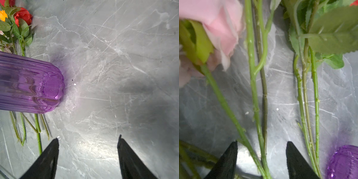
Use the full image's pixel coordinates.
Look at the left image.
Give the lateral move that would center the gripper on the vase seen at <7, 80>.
0.120 metres to the left or so.
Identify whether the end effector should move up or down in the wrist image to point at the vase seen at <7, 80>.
Shift up, then it points at the vase seen at <7, 80>.
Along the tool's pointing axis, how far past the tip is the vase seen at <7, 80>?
0.080 metres more.
